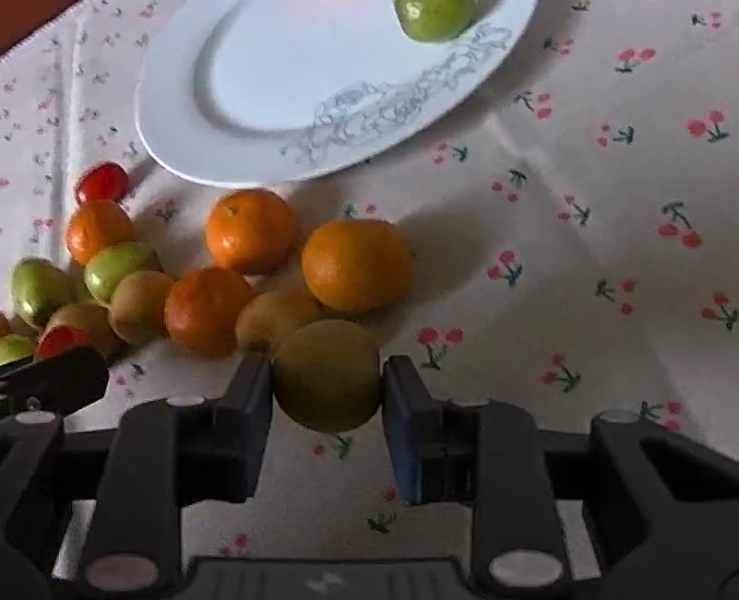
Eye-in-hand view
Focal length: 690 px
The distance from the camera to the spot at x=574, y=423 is 6.9 in.
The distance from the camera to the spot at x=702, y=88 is 8.3 in.
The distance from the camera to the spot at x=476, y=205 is 8.9 in.
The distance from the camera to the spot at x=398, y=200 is 9.5 in.
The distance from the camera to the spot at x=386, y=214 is 9.4 in.
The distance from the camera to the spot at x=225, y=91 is 12.2 in.
